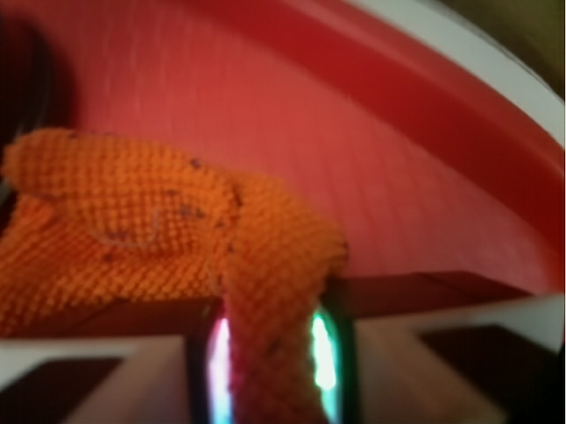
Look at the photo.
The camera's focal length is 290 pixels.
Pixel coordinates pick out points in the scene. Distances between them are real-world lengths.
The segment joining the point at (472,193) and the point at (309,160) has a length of 2 inches.
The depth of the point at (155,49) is 4 inches.
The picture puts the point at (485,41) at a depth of 4 inches.
